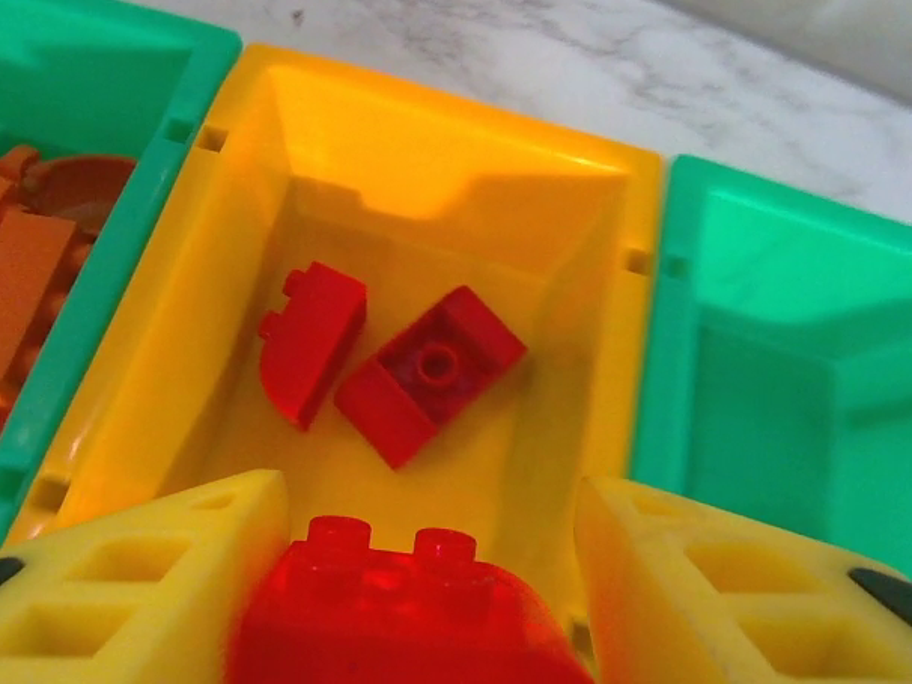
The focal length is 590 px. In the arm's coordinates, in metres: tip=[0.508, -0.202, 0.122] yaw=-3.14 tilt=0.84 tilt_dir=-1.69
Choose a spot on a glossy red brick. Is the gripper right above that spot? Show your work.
Glossy red brick: pixel (399, 618)
Spot straight below the gripper: (391, 508)
Error right in the picture ≈ -0.008 m
Error up in the picture ≈ -0.013 m
Picture right, in the arm's axes = (cos(yaw), sin(yaw)) = (cos(-3.14), sin(-3.14)) = (-1.000, -0.002)
Picture up, in the arm's axes = (-sin(yaw), cos(yaw)) = (0.002, -1.000)
Move = error right × picture right + error up × picture up = -0.008 × (-1.000, -0.002) + (-0.013) × (0.002, -1.000) = (0.008, 0.013) m
Target = tip + move = (0.508, -0.202) + (0.008, 0.013) = (0.516, -0.189) m
Distance to move = √(0.008² + 0.013²) = 0.015 m
Lined up (within 0.02 m)? 0.015 < 0.02, so yes
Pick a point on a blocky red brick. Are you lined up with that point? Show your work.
Blocky red brick: pixel (431, 375)
Spot straight below the gripper: (391, 508)
Error right in the picture ≈ 0.010 m
Error up in the picture ≈ 0.041 m
Picture right, in the arm's axes = (cos(yaw), sin(yaw)) = (cos(-3.14), sin(-3.14)) = (-1.000, -0.002)
Picture up, in the arm's axes = (-sin(yaw), cos(yaw)) = (0.002, -1.000)
Move = error right × picture right + error up × picture up = 0.010 × (-1.000, -0.002) + 0.041 × (0.002, -1.000) = (-0.010, -0.041) m
Target = tip + move = (0.508, -0.202) + (-0.010, -0.041) = (0.498, -0.243) m
Distance to move = √((-0.010)² + (-0.041)²) = 0.042 m
Lined up (within 0.02 m)? 0.042 ≥ 0.02, so no
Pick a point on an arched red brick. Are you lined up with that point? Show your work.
Arched red brick: pixel (315, 362)
Spot straight below the gripper: (391, 508)
Error right in the picture ≈ -0.027 m
Error up in the picture ≈ 0.041 m
Picture right, in the arm's axes = (cos(yaw), sin(yaw)) = (cos(-3.14), sin(-3.14)) = (-1.000, -0.002)
Picture up, in the arm's axes = (-sin(yaw), cos(yaw)) = (0.002, -1.000)
Move = error right × picture right + error up × picture up = -0.027 × (-1.000, -0.002) + 0.041 × (0.002, -1.000) = (0.027, -0.041) m
Target = tip + move = (0.508, -0.202) + (0.027, -0.041) = (0.535, -0.243) m
Distance to move = √(0.027² + (-0.041)²) = 0.049 m
Lined up (within 0.02 m)? 0.049 ≥ 0.02, so no
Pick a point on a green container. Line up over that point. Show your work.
Green container: pixel (56, 51)
Spot straight below the gripper: (391, 508)
Error right in the picture ≈ -0.105 m
Error up in the picture ≈ 0.123 m
Picture right, in the arm's axes = (cos(yaw), sin(yaw)) = (cos(-3.14), sin(-3.14)) = (-1.000, -0.002)
Picture up, in the arm's axes = (-sin(yaw), cos(yaw)) = (0.002, -1.000)
Move = error right × picture right + error up × picture up = -0.105 × (-1.000, -0.002) + 0.123 × (0.002, -1.000) = (0.105, -0.123) m
Target = tip + move = (0.508, -0.202) + (0.105, -0.123) = (0.613, -0.325) m
Distance to move = √(0.105² + (-0.123)²) = 0.162 m
Lined up before the move (within 0.02 m)? 0.162 ≥ 0.02, so no
